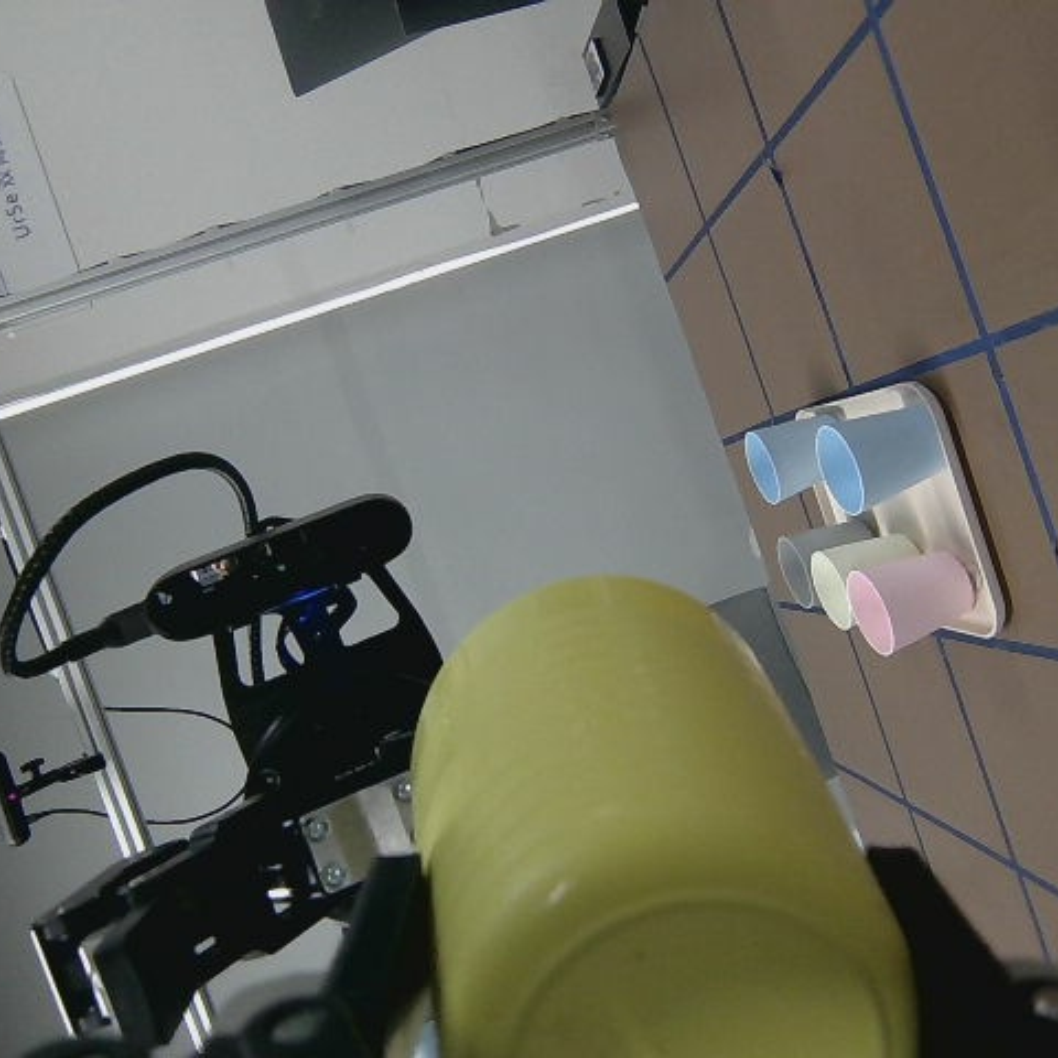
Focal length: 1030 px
Input: Before the grasp: does the cup at x=904, y=600 fit within a 0.04 m grip aperture? Reply YES or NO.
Output: NO.
Input: Measure longest side of the cup at x=904, y=600. Give it in m. No need to be exact.
Output: 0.10
